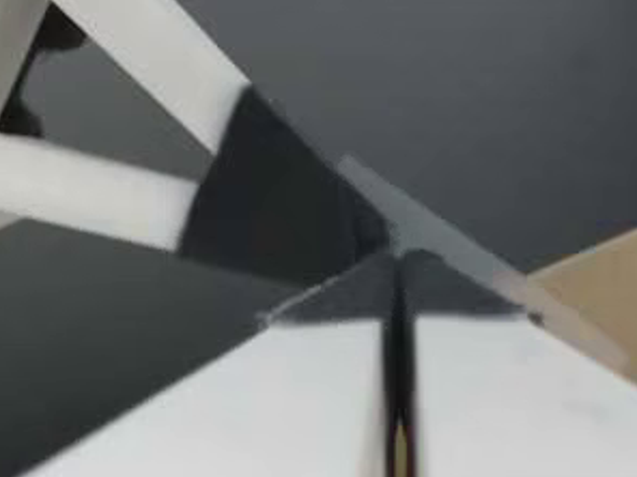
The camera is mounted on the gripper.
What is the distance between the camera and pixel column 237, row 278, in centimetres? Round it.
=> The camera is 36cm from pixel column 237, row 278.
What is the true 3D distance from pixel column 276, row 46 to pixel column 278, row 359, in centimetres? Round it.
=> Looks like 32cm.
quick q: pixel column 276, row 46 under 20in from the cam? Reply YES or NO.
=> YES
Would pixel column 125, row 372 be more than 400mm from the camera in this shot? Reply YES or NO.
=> NO
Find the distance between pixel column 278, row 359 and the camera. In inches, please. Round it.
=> It's about 4in away.
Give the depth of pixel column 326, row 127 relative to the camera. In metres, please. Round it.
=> About 0.39m.
